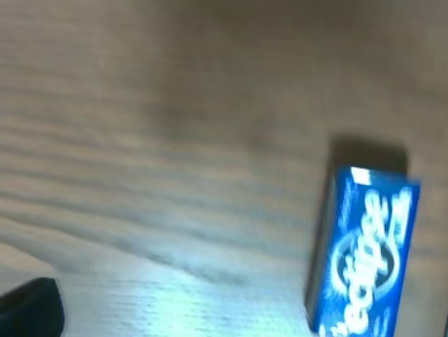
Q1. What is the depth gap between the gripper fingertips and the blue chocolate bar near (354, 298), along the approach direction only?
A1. Counting only the direction the gripper points, the blue chocolate bar near (354, 298) is ahead of the jaw tips by 66 millimetres.

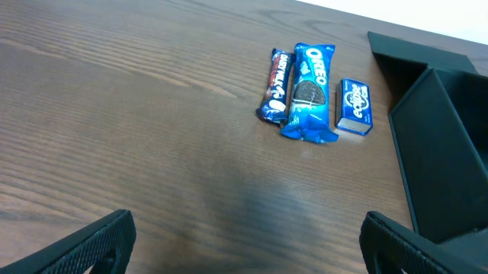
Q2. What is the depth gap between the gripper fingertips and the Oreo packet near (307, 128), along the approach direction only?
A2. Counting only the direction the gripper points, the Oreo packet near (307, 128) is ahead of the jaw tips by 167 millimetres.

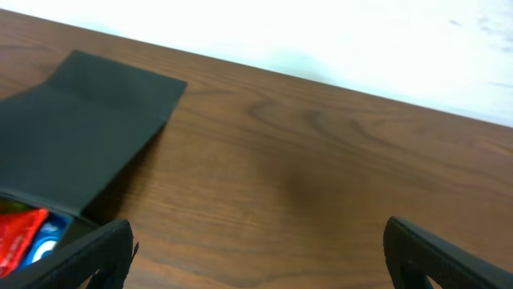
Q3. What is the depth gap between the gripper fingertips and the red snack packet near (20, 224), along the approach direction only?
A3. Counting only the direction the gripper points, the red snack packet near (20, 224) is ahead of the jaw tips by 128 millimetres.

